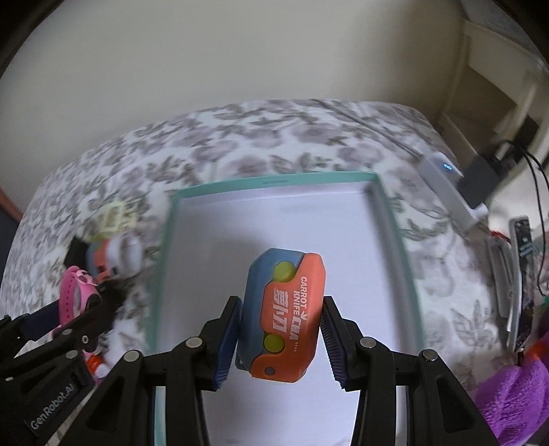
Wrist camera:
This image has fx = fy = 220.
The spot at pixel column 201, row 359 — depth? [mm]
Estimated at 65 millimeters.

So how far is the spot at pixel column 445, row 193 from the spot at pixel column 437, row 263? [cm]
Around 10.0 centimeters, point to point.

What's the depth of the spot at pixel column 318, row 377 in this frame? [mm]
The spot at pixel column 318, row 377 sits about 142 millimeters away.

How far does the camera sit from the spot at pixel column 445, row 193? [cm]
Somewhere near 21.5 centimeters.

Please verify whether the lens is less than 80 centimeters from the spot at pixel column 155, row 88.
Yes

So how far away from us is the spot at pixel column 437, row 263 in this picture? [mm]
I'd say 183 millimeters.

